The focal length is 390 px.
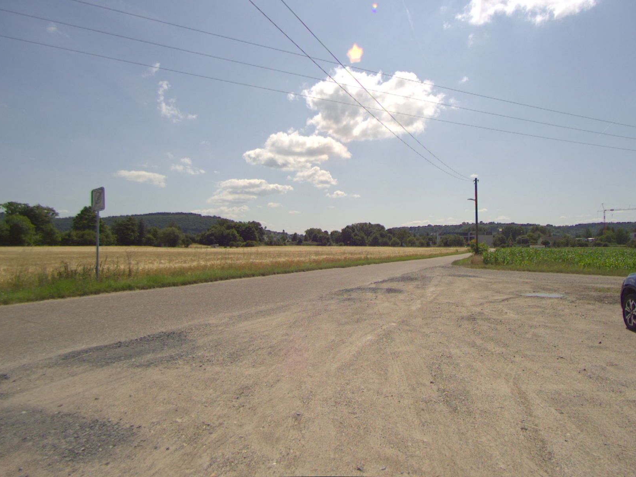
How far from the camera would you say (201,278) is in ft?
45.4

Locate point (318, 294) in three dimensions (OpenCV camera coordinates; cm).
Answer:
(3, 149, 1074)

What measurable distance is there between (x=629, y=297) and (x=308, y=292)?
7286 mm

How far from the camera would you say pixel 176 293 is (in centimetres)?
1024

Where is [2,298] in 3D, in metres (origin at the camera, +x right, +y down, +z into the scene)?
(-6.87, 1.25, 8.74)

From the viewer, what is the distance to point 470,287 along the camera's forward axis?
13.0 m

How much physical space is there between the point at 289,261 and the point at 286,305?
13.0m

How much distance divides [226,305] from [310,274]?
7892 millimetres

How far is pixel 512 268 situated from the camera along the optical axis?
66.8 ft

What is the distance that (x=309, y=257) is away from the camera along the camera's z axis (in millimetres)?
23841

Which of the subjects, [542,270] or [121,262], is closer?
[121,262]

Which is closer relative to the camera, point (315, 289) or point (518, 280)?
point (315, 289)

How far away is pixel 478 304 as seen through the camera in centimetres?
956

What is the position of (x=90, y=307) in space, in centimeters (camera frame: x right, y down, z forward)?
(-451, 132, 788)

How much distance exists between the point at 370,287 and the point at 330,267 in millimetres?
8461

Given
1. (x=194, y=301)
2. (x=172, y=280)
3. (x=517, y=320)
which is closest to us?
(x=517, y=320)

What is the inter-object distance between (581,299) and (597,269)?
10586mm

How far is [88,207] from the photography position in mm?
11952

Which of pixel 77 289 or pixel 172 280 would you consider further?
pixel 172 280

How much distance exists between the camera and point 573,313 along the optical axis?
843 centimetres

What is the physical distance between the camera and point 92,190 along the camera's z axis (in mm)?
11919

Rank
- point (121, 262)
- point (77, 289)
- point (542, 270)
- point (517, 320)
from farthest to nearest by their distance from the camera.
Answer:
point (542, 270) > point (121, 262) > point (77, 289) > point (517, 320)

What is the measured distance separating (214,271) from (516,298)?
10.2 m
